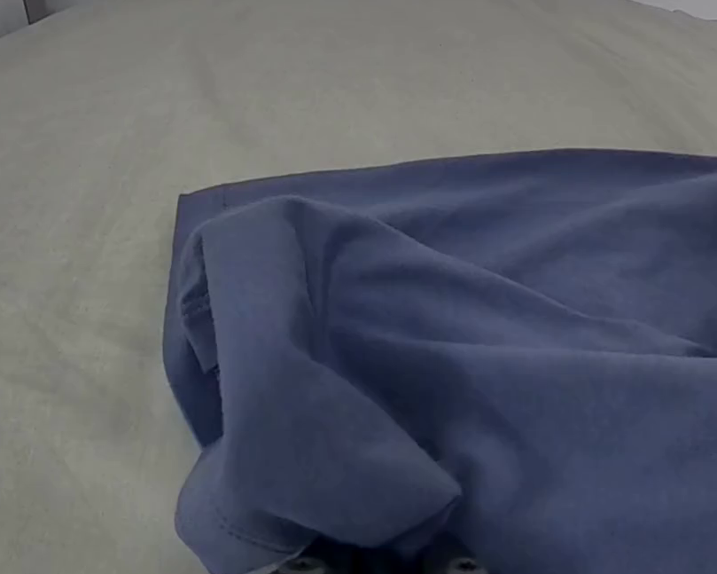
[request] If I'm looking through this camera, how far away is the surface at <619, 14>? Use centimetres.
[reply] ~57.3 cm
[request] Give me the depth of the surface at <518, 435>. Use centimetres.
[reply] ~11.8 cm
[request] depth check: the surface at <14, 270> beyond the surface at <630, 512>? Reply YES or NO.
[reply] YES
[request] Is the surface at <354, 518> located more distant from the camera compared to the surface at <182, 172>? Reply YES or NO.
[reply] NO
[request] Work out how far the surface at <635, 557> is from the camera's viewpoint. Use centimetres.
[reply] ~9.6 cm
